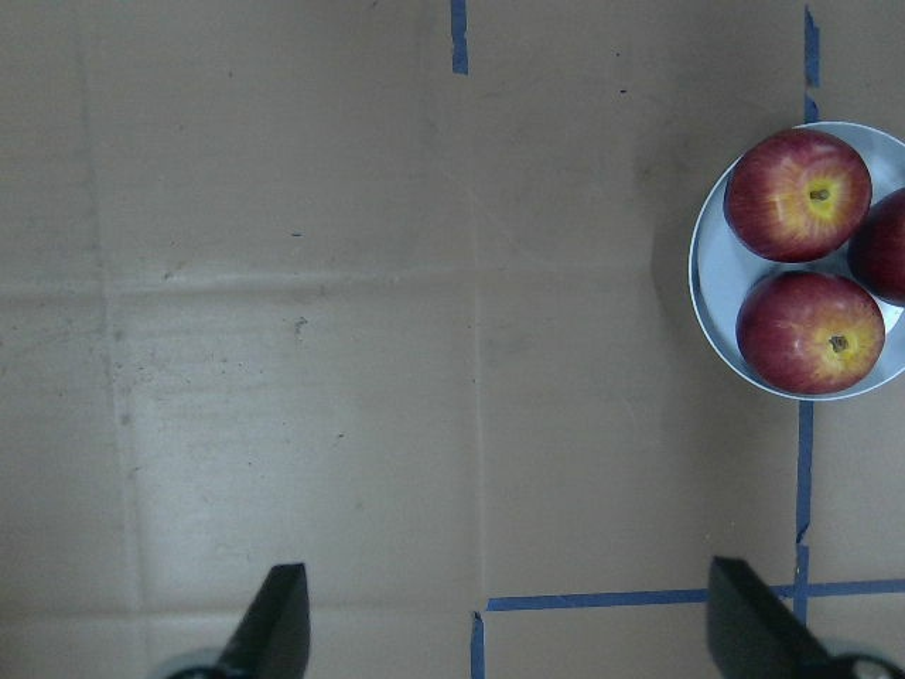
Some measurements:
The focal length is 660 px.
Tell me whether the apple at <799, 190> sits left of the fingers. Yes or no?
no
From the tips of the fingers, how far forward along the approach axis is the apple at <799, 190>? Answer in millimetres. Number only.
221
